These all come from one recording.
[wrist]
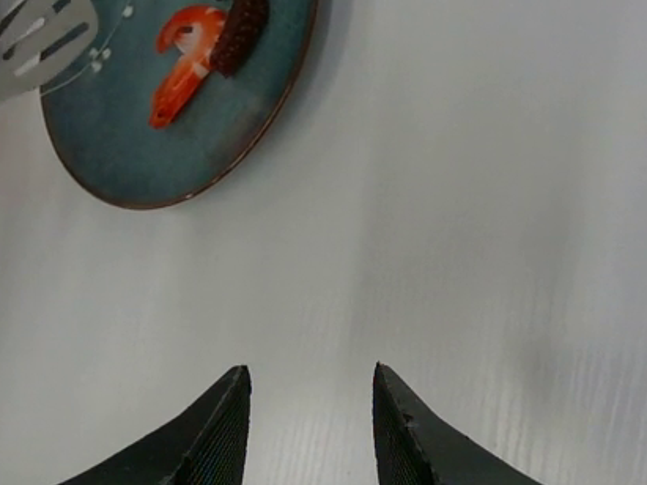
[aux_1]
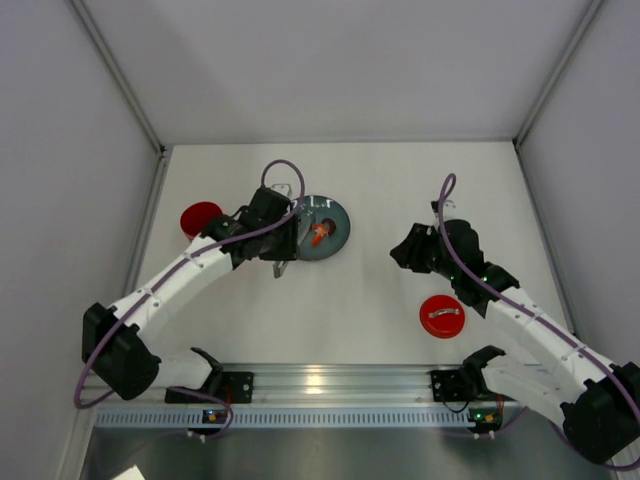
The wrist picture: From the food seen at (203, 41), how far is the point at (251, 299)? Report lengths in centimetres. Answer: Close to 14.4cm.
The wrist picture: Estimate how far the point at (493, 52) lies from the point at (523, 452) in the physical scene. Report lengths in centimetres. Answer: Roughly 17.5cm in a straight line.
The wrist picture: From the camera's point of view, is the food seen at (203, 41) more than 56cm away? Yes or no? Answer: no
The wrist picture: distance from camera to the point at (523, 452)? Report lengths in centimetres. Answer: I'd estimate 25.3cm.
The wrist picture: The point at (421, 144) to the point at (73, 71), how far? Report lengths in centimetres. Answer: 24.3cm or so.
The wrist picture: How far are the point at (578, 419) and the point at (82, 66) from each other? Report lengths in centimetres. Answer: That's roughly 35.5cm.
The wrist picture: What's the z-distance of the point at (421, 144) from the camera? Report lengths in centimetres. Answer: That's 29.3cm.
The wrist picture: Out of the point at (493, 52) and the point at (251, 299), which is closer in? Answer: I'd say the point at (493, 52).
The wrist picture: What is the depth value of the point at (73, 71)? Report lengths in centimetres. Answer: I'd estimate 40.4cm.
